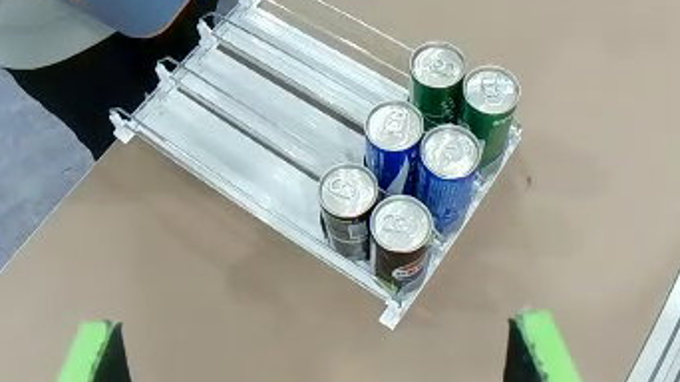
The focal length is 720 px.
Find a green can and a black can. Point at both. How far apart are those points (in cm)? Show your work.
Green can: at (490, 90), depth ≈ 62.7 cm
Black can: at (348, 190), depth ≈ 60.5 cm
Gap in the image plane ≈ 15.3 cm
Depth gap = 62.7 - 60.5 = 2.2 cm
Total distance = sqrt(gap in the image plane^2 + depth gap^2) = sqrt(15.3^2 + 2.2^2) = 15.5 cm
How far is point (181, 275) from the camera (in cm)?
70.5
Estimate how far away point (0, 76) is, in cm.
198.1
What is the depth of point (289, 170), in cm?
75.3
